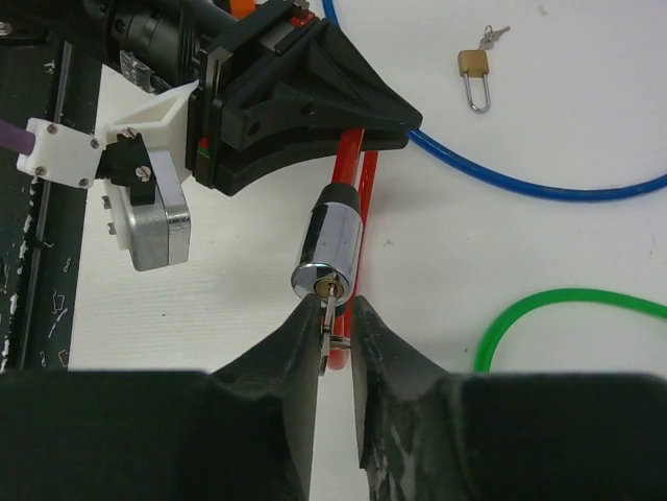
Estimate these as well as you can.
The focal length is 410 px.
**Question:** What is the depth value of the point at <105, 146>?
a) 13.1 inches
b) 8.8 inches
c) 5.9 inches
d) 3.9 inches
**Answer:** c

**Question:** What is the depth value of the point at <276, 370>?
a) 15.3 inches
b) 33.6 inches
c) 3.2 inches
d) 7.0 inches
**Answer:** c

**Question:** What is the depth value of the point at <516, 206>?
a) 30.1 inches
b) 15.4 inches
**Answer:** b

**Question:** What is the depth value of the point at <215, 240>?
a) 14.0 inches
b) 7.7 inches
**Answer:** a

**Question:** What is the depth value of the point at <240, 41>?
a) 3.6 inches
b) 5.1 inches
c) 10.1 inches
d) 7.2 inches
**Answer:** d

**Question:** What is the depth value of the point at <503, 33>?
a) 85.3 inches
b) 18.3 inches
c) 184.5 inches
d) 39.5 inches
**Answer:** b

**Question:** Judging from the image, how far is the point at <157, 102> from the point at <215, 240>?
a) 4.7 inches
b) 2.9 inches
c) 7.6 inches
**Answer:** c

**Question:** At what distance from the camera does the point at <157, 102> appear?
a) 1.8 inches
b) 6.7 inches
c) 3.5 inches
d) 12.9 inches
**Answer:** b

